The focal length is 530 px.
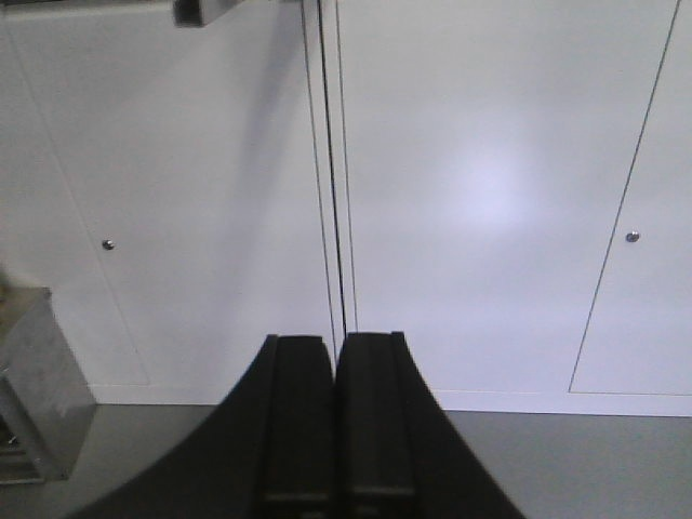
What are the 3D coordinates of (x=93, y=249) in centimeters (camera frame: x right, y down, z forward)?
(-43.7, 2.5, 97.8)

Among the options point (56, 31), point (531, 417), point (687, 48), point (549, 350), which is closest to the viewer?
point (687, 48)

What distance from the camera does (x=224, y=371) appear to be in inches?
45.01

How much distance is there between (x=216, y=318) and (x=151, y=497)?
1.017 m

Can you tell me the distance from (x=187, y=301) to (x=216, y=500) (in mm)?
1008

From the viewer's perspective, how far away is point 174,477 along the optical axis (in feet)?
0.227

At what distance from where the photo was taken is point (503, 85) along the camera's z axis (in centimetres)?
73.3

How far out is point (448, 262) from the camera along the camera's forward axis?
0.916 meters

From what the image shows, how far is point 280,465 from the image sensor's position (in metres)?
0.076

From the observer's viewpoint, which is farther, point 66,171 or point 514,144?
point 66,171

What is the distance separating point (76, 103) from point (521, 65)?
64.7 centimetres

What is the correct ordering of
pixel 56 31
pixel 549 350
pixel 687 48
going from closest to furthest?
pixel 687 48, pixel 56 31, pixel 549 350

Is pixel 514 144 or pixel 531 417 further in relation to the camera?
pixel 531 417

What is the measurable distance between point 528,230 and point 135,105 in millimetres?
641

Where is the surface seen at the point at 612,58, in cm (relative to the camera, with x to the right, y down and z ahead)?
(36.3, -23.0, 69.9)

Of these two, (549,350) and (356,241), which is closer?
(356,241)

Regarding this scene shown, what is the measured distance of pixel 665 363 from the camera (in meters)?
1.006

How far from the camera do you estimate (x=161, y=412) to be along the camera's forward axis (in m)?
1.217

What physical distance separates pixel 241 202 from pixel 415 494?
0.838 m

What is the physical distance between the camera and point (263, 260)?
954 millimetres

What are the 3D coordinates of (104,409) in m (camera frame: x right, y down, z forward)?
(-0.527, 0.400, 1.237)

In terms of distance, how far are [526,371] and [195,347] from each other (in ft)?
2.187

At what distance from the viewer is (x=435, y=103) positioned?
755mm
